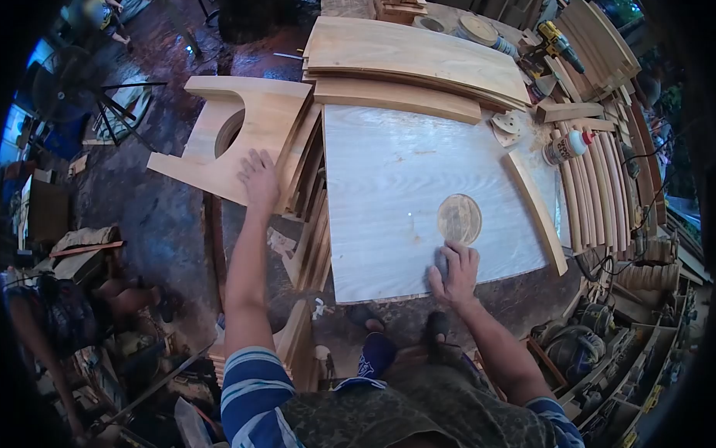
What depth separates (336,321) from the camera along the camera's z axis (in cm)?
125.2

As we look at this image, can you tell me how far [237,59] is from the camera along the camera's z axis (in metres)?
1.419

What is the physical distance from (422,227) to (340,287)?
20.9 centimetres

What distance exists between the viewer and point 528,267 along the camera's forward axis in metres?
0.500

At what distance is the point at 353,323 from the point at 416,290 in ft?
2.759

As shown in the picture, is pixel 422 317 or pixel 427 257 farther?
pixel 422 317

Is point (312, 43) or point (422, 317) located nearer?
point (312, 43)

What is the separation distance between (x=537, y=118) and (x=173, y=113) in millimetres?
2352

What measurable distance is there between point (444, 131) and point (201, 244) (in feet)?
4.639

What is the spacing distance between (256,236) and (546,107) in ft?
2.884

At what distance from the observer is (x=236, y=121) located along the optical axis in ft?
2.448

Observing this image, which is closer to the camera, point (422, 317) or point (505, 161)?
point (505, 161)

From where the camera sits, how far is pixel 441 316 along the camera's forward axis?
115.0cm

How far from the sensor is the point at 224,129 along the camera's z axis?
0.719m

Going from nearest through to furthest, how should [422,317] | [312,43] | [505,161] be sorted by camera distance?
1. [312,43]
2. [505,161]
3. [422,317]

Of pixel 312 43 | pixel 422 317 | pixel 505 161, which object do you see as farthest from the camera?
pixel 422 317

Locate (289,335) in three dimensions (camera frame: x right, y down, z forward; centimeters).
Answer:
(-29.3, 47.5, 90.7)

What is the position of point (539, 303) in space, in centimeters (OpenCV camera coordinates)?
(138.5, 61.9, 135.1)

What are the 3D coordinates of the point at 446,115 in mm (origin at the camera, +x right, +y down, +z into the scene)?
(212, -259, 498)

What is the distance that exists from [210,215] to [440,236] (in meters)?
1.448

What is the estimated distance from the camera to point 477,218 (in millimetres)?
502

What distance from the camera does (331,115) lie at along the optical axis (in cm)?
49.7

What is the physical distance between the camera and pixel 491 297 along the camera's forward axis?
128.9cm
